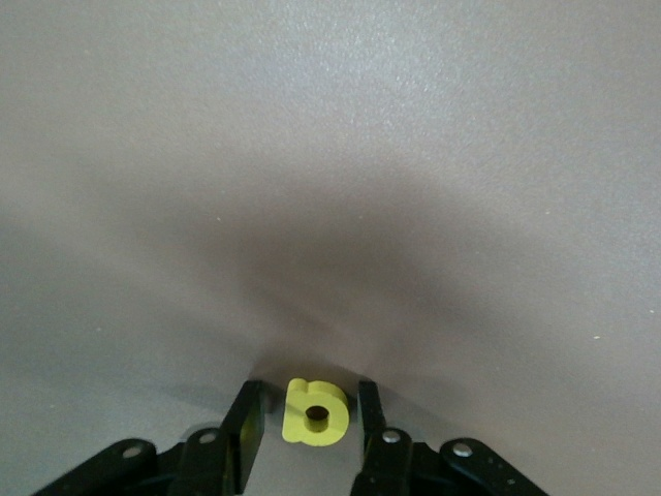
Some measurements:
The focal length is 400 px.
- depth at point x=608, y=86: 123 millimetres.
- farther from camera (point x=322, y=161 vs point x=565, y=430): Point x=565, y=430.
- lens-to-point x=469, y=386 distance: 152 millimetres.
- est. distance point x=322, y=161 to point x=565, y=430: 140 millimetres.
